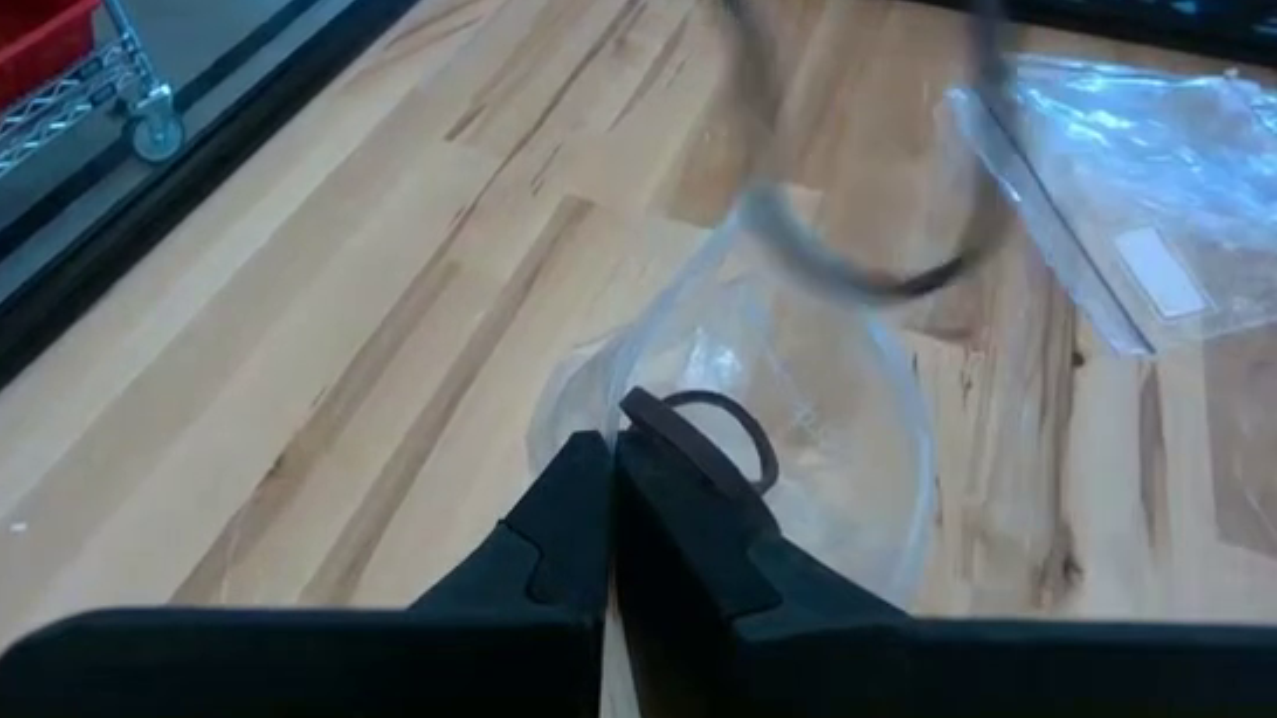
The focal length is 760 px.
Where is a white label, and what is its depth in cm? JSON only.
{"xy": [1156, 270], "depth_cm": 36.8}
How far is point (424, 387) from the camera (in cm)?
34.3
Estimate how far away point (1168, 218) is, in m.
0.389
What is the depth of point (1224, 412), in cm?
31.8
